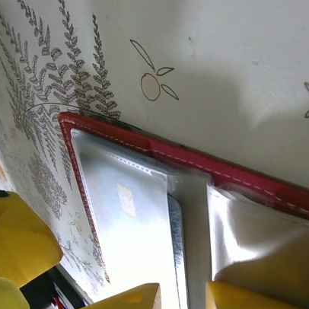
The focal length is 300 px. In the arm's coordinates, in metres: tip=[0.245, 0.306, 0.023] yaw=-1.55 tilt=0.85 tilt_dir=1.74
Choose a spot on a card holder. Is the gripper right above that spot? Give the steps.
Card holder: at (301, 194)
Going straight down, the gripper lands at: (198, 285)
Offset right in the picture ≈ 0.024 m
Offset up in the picture ≈ 0.046 m
Picture right, in the arm's axes = (cos(yaw), sin(yaw)) = (cos(-1.55), sin(-1.55)) = (0.021, -1.000)
Picture up, in the arm's axes = (-sin(yaw), cos(yaw)) = (1.000, 0.021)
Move = offset right × picture right + offset up × picture up = 0.024 × (0.021, -1.000) + 0.046 × (1.000, 0.021) = (0.047, -0.023) m
New position = tip + move = (0.245, 0.306) + (0.047, -0.023) = (0.292, 0.283) m
Length of the move = √(0.047² + (-0.023)²) = 0.052 m
Lined up (within 0.02 m)? 0.052 ≥ 0.02, so no
